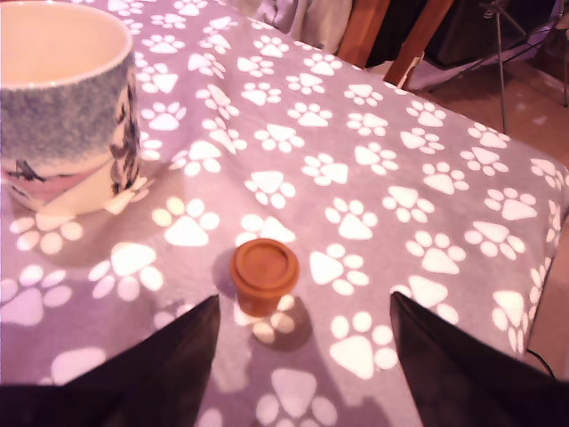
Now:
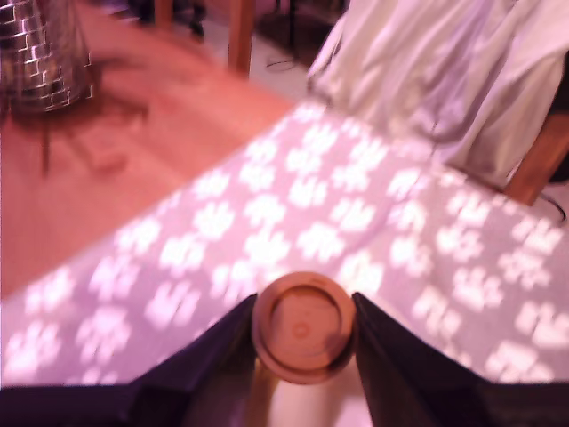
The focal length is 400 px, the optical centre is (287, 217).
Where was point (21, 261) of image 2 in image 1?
out of view
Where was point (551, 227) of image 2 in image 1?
[337, 60]
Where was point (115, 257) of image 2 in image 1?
out of view
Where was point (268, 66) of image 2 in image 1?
hidden
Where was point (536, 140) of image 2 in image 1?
[350, 16]
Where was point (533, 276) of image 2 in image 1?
[312, 87]
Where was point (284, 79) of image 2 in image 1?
hidden
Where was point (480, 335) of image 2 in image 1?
[255, 118]
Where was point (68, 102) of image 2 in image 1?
out of view
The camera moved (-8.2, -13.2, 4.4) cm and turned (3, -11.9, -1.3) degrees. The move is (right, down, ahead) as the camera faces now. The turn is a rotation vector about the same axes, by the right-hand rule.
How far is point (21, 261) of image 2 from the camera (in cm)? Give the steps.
Same point in image 1: out of view, so can't triangulate
Depth ≈ 29.3 cm
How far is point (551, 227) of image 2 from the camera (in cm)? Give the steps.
Same point in image 1: (337, 60)
Lens distortion: small
With the camera's turn undone = (337, 60) rotated by (-3, 11.9, 1.3) degrees = (427, 79)
Disparity in y = 79 - 227 = -148 px
Pixels from centre = 79 - 217 = -138 px
Depth = (focal length * move down - pixels from centre * move ahead) / disparity = (400 * (-13.2) - (-138) * 4.4) / (-148) = (-5280 - (-607.2)) / (-148) = -4672.8 / (-148) = 31.6 cm
